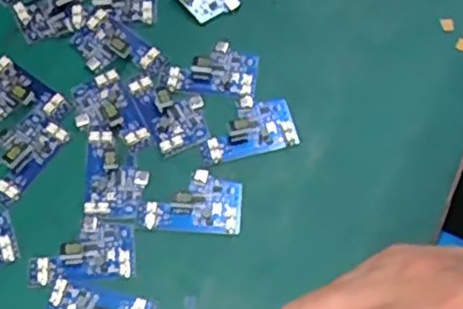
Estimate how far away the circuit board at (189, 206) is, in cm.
38.5
